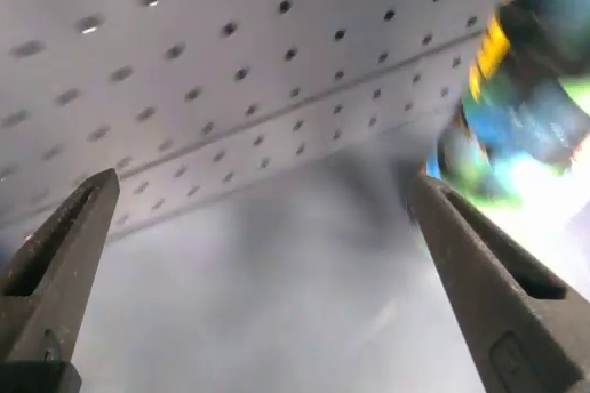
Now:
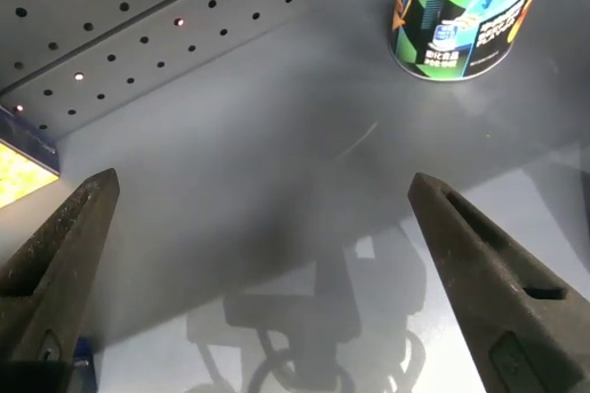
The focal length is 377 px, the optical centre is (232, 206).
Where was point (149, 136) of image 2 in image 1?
[141, 281]
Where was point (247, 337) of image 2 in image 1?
out of view
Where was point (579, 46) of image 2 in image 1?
out of view
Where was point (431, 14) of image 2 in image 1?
hidden
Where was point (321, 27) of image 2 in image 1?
[335, 177]
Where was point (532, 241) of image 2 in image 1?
out of view
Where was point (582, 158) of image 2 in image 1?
out of view
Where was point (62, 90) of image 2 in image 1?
hidden
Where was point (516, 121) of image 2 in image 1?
hidden
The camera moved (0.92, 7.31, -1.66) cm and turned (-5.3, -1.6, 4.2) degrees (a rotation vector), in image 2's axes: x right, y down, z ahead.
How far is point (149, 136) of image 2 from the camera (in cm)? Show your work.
Same point in image 1: (141, 281)
Lens distortion: small
Corrected for the turn = (141, 281) rotated by (5.3, 1.6, -4.2) degrees = (158, 251)
Parallax in y = 251 - 136 = 115 px
Pixels from centre = 251 - 206 = 45 px
Depth = (focal length · move down - pixels from centre · move ahead) / parallax = (377 · 7.31 - 45 · (-1.66)) / 115 = (2755.87 - (-74.7)) / 115 = 2830.57 / 115 = 24.6 cm
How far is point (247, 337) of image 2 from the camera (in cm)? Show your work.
Same point in image 1: out of view, so can't triangulate
Estimated depth ≈ 18.3 cm
